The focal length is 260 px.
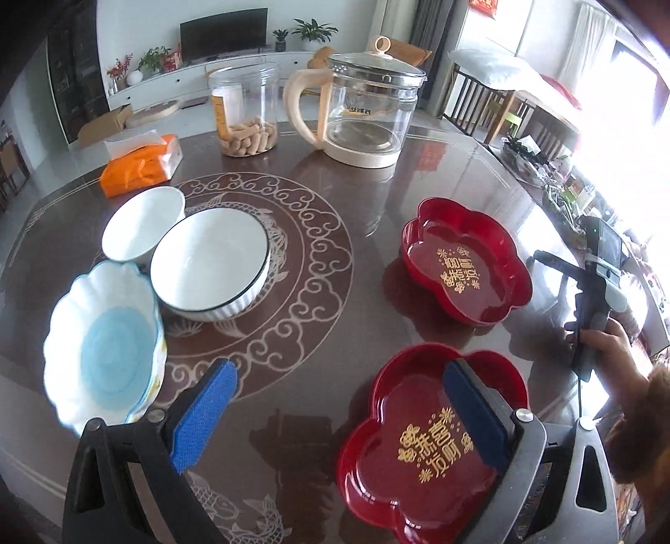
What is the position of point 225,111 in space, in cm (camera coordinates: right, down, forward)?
(-17.1, -26.6, 29.3)

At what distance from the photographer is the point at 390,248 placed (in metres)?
0.30

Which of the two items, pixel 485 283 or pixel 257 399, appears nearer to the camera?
pixel 257 399

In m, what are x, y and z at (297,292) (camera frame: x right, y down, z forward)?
(-0.042, 0.005, 0.258)

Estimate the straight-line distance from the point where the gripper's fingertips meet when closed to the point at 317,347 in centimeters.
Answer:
10.4

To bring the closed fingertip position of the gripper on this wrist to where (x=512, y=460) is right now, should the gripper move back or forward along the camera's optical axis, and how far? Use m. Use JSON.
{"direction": "back", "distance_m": 0.084}

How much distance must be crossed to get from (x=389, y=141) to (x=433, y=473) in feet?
1.49

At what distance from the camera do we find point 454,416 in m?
0.19

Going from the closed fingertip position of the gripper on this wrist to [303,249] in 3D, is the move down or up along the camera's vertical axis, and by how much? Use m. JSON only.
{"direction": "up", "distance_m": 0.078}

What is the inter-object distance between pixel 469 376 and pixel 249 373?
182 millimetres

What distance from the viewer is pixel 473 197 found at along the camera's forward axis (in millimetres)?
396

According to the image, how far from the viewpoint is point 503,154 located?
0.67 metres

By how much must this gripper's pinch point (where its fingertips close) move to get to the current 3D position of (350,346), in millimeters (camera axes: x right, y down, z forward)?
(11, 20, 105)

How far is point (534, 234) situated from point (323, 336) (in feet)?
1.42

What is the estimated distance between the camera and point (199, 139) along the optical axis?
1.340ft

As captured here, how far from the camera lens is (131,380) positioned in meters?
0.17

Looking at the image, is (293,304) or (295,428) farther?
(293,304)

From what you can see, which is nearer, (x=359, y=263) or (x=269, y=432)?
(x=269, y=432)

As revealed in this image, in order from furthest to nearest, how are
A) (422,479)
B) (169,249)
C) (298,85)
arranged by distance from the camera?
(298,85) → (169,249) → (422,479)

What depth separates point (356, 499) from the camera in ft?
0.44

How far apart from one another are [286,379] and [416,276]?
0.522 ft

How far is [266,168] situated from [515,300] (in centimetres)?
39.6

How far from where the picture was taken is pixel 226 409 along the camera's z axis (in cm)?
19.0

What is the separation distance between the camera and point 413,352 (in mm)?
187

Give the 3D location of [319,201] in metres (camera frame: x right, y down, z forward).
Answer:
(-0.026, -0.117, 0.333)

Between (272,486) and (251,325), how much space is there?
0.490 feet

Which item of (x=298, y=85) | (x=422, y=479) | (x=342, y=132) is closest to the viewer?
(x=422, y=479)
